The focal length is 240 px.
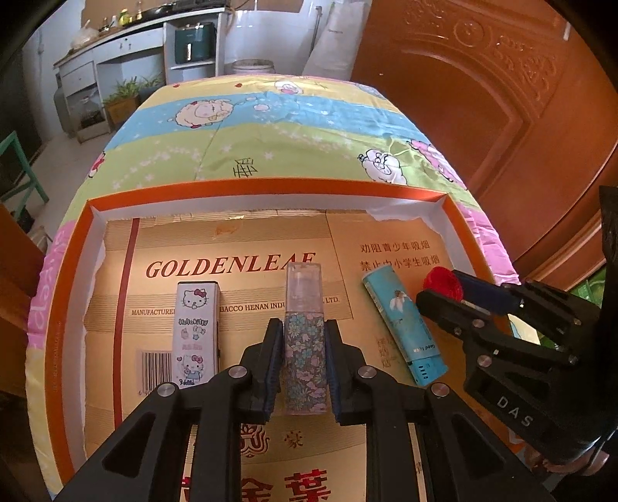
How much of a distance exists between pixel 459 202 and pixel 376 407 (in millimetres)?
254

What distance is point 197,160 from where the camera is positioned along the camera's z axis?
0.200 metres

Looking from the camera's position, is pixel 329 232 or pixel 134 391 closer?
pixel 134 391

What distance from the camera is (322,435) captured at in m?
0.102

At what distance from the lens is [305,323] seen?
4.50 inches

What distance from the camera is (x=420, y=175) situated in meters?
0.240

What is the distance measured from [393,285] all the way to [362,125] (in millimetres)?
255

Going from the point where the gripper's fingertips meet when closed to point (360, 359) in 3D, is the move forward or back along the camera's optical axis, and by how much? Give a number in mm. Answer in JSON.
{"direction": "back", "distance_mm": 39}

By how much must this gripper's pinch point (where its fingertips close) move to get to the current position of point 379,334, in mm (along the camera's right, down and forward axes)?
(46, 8, 8)

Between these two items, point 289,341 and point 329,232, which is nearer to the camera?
point 289,341

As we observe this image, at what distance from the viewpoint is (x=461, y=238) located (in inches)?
6.67

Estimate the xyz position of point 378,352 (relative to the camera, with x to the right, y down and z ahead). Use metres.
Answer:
(0.044, 0.053, 0.132)

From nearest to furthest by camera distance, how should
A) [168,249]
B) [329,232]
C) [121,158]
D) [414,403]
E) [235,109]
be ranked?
[414,403] < [168,249] < [329,232] < [121,158] < [235,109]

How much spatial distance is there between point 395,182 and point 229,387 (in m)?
0.238

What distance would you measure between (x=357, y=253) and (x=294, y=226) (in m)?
0.049

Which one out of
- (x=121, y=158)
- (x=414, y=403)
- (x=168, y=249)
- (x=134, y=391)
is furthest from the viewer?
(x=121, y=158)

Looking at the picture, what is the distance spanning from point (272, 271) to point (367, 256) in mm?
69

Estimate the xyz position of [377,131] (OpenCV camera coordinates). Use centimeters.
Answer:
(10.1, -18.5, 28.5)

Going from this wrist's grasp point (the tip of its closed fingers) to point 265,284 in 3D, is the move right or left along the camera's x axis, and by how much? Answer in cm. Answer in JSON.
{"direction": "left", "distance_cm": 2.4}

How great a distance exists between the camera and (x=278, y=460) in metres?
0.090

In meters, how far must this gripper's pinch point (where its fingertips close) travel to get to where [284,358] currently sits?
0.027

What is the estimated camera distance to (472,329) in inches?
3.73

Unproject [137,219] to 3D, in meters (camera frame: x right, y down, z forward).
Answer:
(-0.128, -0.035, 0.148)

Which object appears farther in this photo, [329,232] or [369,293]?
[329,232]

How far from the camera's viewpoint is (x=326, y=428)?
105 millimetres

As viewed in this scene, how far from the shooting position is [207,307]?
0.390 feet
